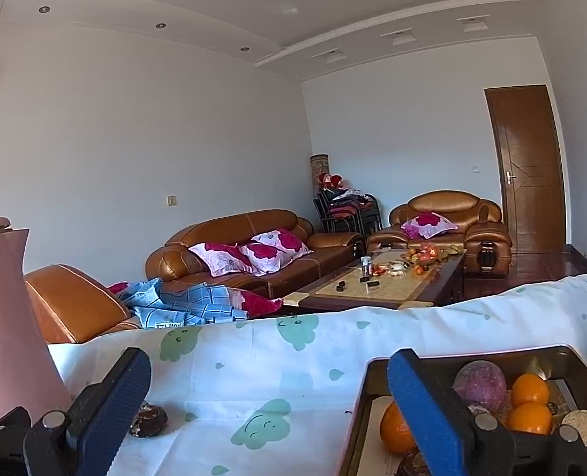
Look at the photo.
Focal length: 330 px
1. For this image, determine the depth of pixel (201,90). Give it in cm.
approximately 318.2 cm
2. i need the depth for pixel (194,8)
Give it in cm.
approximately 240.9 cm
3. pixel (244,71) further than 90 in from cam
yes
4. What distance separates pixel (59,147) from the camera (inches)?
approximately 77.6 in
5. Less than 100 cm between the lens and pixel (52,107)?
no
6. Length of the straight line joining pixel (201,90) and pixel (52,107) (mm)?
approximately 1646 mm
